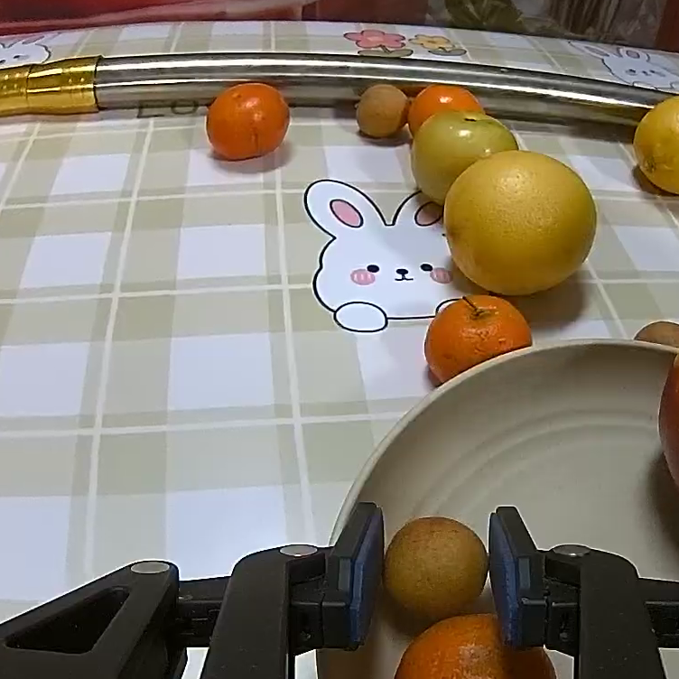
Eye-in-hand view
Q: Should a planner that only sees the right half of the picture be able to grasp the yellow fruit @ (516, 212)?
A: yes
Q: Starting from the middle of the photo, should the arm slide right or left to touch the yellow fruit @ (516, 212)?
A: right
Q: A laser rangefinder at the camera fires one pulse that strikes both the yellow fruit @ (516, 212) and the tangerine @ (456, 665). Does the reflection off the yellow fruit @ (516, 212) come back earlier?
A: no
